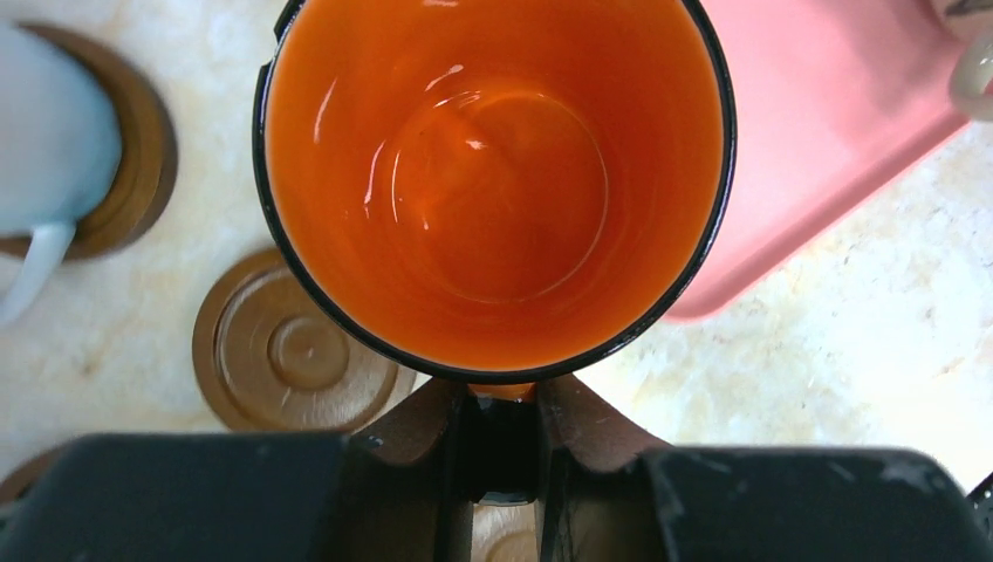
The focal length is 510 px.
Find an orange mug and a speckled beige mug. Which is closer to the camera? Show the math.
Orange mug: at (494, 135), depth ≈ 14.1 cm
Speckled beige mug: at (963, 88), depth ≈ 21.7 cm
Depths: 14.1 < 21.7
Closer to the camera: orange mug
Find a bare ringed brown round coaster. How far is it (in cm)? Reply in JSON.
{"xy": [287, 375], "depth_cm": 25.2}
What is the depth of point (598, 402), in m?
0.10
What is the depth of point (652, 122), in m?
0.11
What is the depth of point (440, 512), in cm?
8.0
